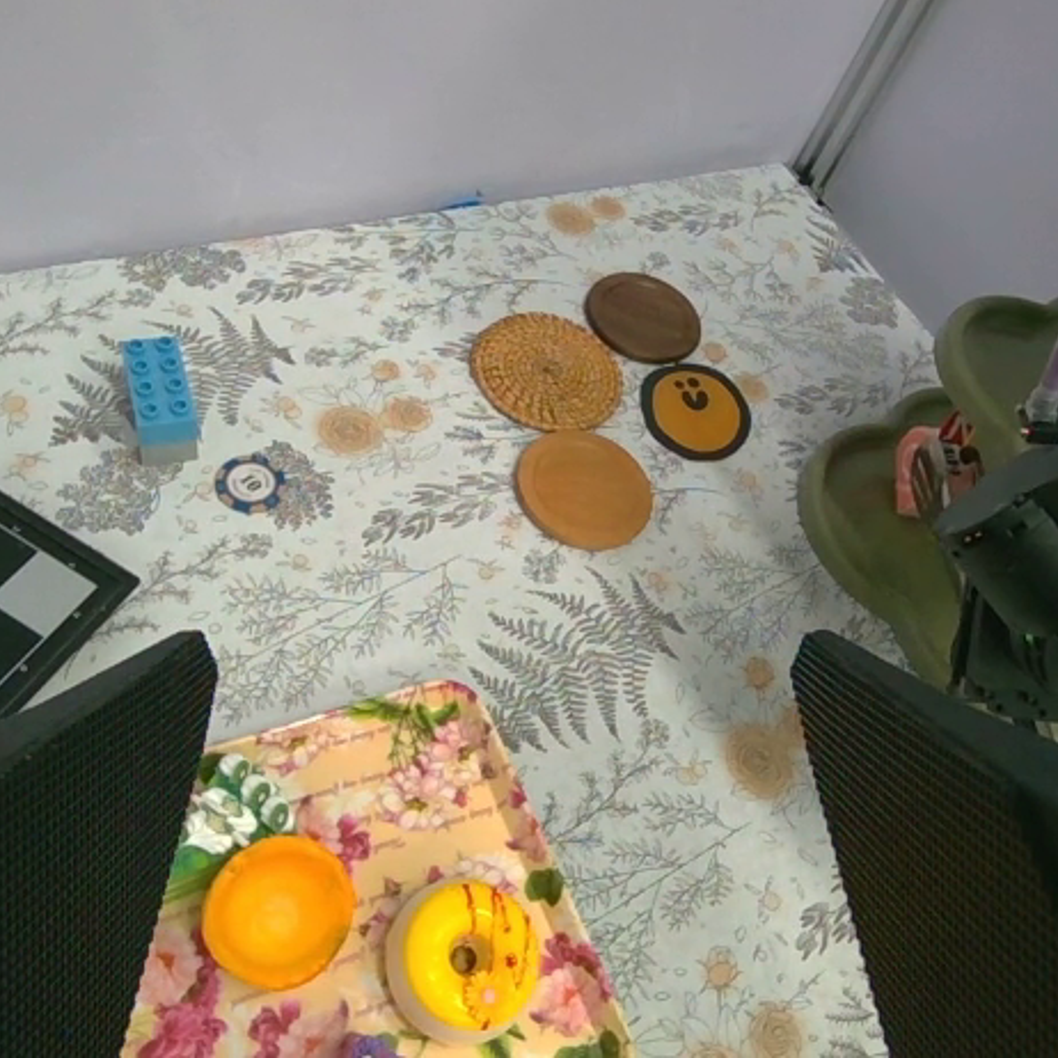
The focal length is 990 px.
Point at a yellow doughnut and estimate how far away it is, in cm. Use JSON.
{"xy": [459, 965], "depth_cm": 44.6}
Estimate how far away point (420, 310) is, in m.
0.690
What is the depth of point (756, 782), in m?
0.548
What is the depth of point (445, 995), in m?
0.418
